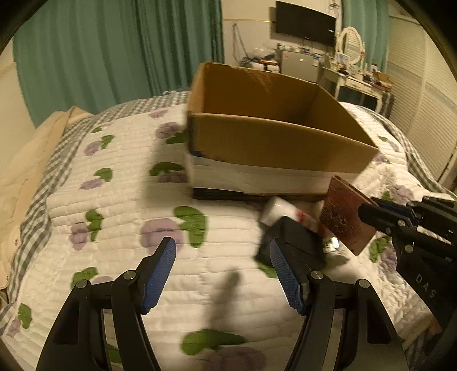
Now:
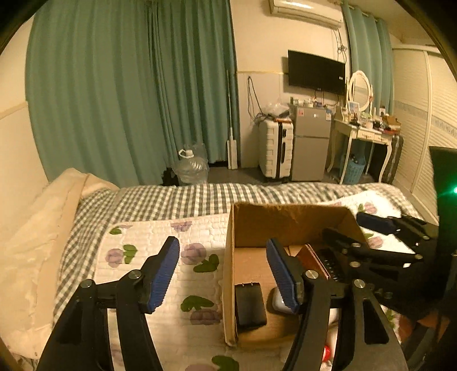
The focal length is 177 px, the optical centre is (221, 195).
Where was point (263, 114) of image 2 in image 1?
[249, 58]
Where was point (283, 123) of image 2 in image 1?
[268, 64]
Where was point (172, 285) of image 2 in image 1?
[144, 155]
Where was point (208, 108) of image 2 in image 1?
[193, 53]
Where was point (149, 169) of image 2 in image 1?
hidden
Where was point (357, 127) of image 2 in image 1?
[345, 76]
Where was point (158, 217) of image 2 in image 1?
[137, 114]
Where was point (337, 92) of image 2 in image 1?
[327, 43]
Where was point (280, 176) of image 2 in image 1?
hidden
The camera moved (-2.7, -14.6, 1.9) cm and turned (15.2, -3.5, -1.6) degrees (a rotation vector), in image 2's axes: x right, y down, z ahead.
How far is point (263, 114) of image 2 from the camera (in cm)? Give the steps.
In image 1: (249, 58)
Lens distortion: too large to triangulate
Depth by eye: about 170.7 cm
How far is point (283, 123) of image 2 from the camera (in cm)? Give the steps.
In image 1: (268, 64)
Lens distortion: too large to triangulate
Depth by eye: about 141.7 cm
